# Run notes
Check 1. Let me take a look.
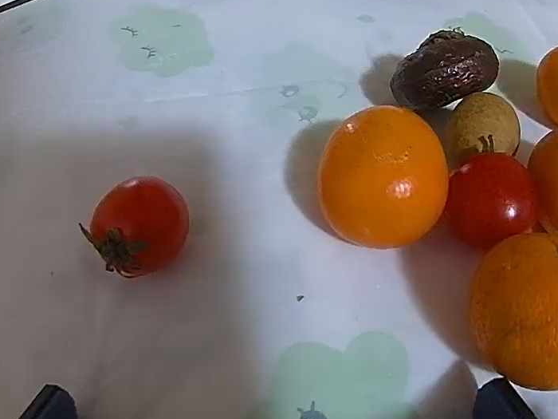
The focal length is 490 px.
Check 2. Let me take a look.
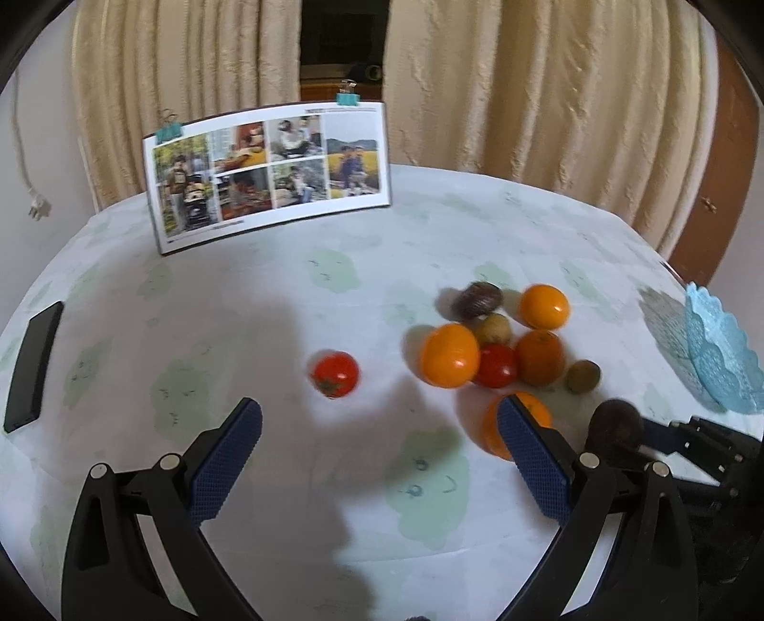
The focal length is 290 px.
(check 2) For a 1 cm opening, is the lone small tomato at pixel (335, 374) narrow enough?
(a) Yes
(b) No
(b)

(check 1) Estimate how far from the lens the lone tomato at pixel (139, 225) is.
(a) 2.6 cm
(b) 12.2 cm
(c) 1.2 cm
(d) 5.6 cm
(b)

